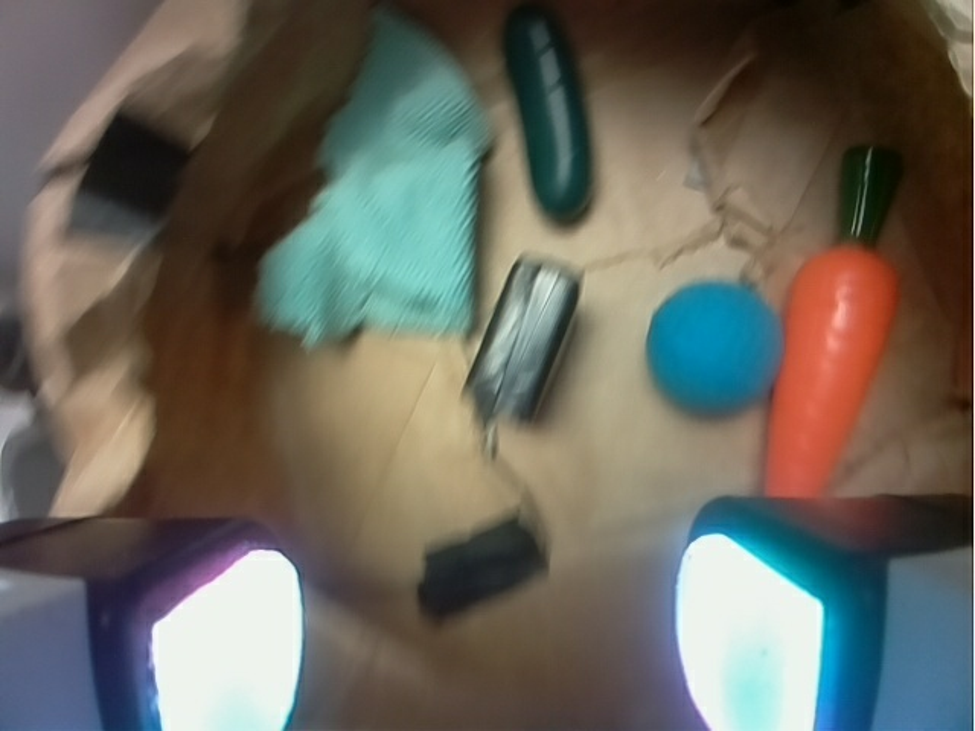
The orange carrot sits 13.7 centimetres from the camera.
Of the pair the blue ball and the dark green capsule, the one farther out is the dark green capsule.
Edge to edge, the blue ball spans 3.7 centimetres.
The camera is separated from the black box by 15.2 centimetres.
